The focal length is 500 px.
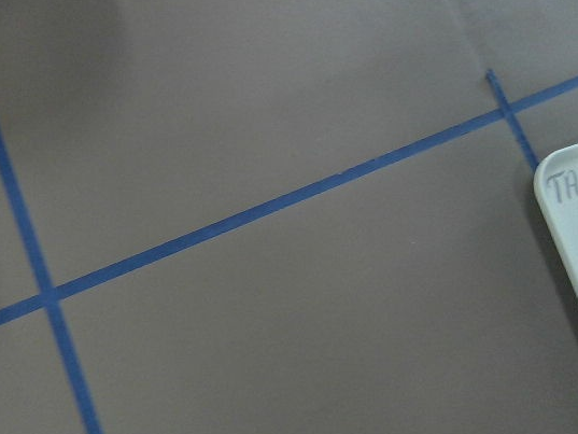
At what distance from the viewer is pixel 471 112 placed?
17.56 inches

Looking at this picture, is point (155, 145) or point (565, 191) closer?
point (155, 145)

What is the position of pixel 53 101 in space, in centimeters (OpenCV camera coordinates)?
(-18.1, -8.9, 37.9)

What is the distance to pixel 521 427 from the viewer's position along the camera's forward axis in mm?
392

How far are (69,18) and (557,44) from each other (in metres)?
0.43

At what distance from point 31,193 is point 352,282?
250 millimetres

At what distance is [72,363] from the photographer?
34.2 cm

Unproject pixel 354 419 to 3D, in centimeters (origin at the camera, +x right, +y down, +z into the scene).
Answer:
(4.8, 14.9, 37.0)

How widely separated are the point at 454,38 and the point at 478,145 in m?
0.10

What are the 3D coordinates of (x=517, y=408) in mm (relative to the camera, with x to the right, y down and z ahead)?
(178, 149, 395)

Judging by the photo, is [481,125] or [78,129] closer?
[78,129]

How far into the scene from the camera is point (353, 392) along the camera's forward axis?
37.4 centimetres

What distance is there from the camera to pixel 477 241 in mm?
419

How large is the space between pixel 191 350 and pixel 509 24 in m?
0.41

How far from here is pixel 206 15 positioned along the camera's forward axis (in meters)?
0.42

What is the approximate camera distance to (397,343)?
38.8 cm

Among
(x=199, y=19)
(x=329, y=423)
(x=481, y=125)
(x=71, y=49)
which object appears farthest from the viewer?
(x=481, y=125)

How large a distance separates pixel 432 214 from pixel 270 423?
20.8cm

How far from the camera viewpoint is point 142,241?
36.9 cm

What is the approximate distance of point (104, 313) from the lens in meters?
0.35

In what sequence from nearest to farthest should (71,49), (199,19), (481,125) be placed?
(71,49) → (199,19) → (481,125)

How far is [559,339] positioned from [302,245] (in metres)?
0.22

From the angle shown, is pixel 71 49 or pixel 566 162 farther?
pixel 566 162
